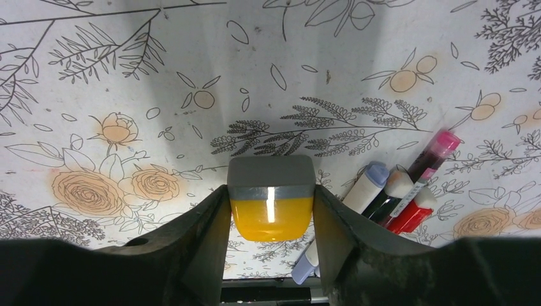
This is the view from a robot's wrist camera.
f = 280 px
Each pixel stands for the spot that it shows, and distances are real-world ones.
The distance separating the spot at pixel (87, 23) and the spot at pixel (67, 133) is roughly 58 mm.
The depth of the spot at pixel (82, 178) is 153 mm.
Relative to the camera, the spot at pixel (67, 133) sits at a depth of 133 mm.
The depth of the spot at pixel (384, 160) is 152 mm.
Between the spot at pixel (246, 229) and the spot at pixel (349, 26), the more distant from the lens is the spot at pixel (246, 229).
